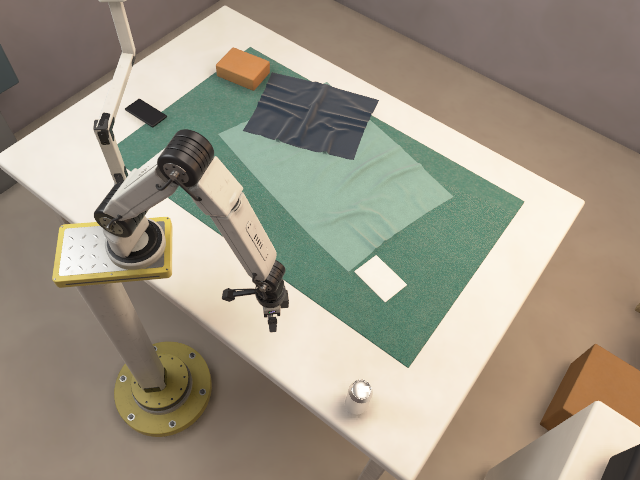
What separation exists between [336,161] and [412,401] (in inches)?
32.20

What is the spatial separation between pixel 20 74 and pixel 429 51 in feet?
7.390

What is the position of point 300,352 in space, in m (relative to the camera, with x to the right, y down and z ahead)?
(-0.052, 0.300, 1.477)

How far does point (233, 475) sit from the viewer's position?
1.997m

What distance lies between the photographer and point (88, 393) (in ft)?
6.980

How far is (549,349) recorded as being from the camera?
7.675ft

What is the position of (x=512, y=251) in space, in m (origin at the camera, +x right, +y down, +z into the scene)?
(0.589, 0.035, 1.695)

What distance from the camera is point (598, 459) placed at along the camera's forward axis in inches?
50.04

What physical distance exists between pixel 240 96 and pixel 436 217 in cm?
82.8

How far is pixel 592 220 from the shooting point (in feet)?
8.962

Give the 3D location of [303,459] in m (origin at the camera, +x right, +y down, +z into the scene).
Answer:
(-0.061, 0.809, 2.041)

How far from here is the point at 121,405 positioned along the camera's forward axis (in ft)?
6.774

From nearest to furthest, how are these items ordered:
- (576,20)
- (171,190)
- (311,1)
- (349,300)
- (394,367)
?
(171,190) → (394,367) → (349,300) → (576,20) → (311,1)

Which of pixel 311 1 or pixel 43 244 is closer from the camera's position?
pixel 43 244

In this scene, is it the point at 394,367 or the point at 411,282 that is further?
the point at 411,282

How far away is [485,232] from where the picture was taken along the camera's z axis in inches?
67.89

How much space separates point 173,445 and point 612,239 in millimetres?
2188

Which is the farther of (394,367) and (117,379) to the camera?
(117,379)

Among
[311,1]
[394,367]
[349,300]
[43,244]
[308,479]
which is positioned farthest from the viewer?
[311,1]

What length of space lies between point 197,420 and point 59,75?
6.301ft

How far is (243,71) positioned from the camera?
1.985 meters

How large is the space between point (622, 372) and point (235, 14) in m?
2.049

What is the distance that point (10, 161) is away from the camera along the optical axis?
1773 mm
